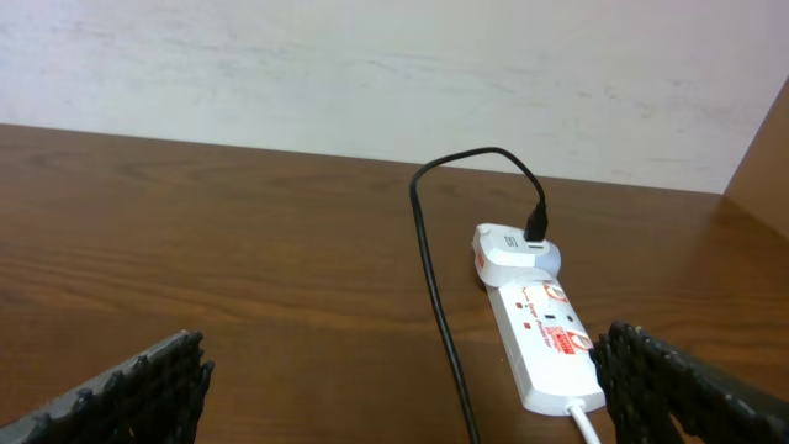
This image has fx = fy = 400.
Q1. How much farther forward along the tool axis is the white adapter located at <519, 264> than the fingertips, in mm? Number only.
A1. 226

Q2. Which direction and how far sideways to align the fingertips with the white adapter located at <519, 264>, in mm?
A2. 109 to the right

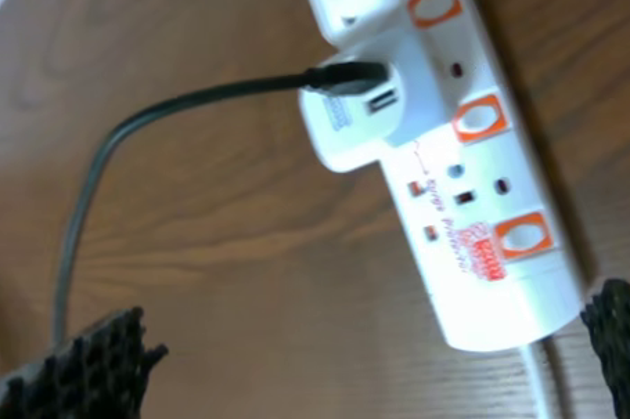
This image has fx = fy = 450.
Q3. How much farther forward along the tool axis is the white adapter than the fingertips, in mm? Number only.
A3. 98

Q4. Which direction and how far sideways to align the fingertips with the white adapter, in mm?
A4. 33 to the right

